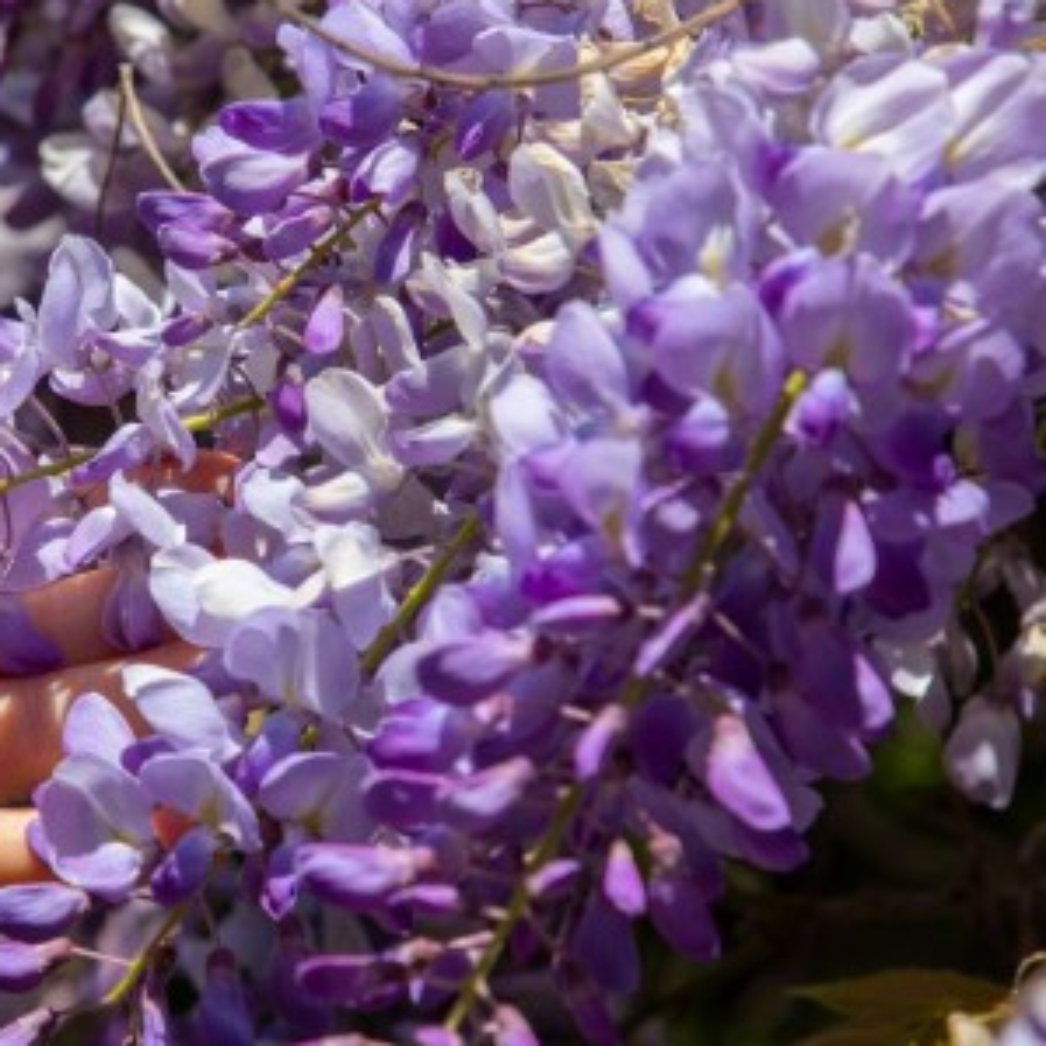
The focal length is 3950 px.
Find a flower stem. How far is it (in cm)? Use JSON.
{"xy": [421, 592], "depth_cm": 74.9}
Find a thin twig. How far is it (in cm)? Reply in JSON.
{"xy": [110, 162], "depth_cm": 92.1}
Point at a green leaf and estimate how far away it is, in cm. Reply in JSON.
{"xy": [907, 995], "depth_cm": 78.8}
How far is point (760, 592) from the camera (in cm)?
70.1
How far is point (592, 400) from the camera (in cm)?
69.7
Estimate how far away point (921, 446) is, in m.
0.69
